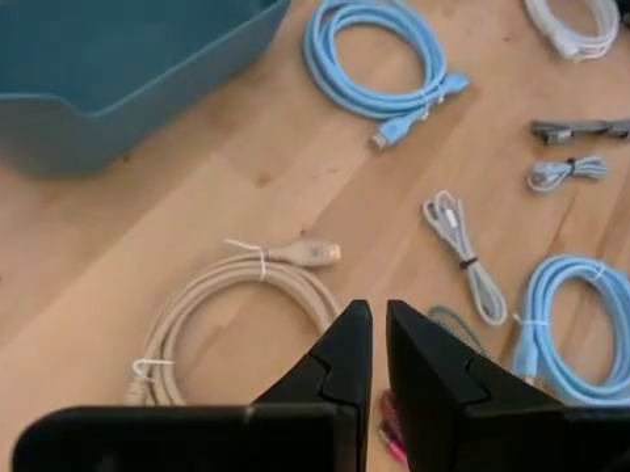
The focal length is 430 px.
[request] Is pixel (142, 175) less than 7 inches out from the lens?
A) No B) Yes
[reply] A
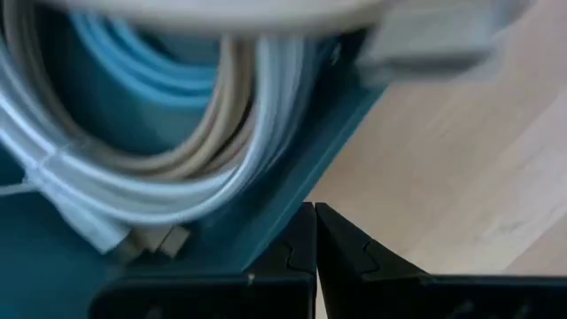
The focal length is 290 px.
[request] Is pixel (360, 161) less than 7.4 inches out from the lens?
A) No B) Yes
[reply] B
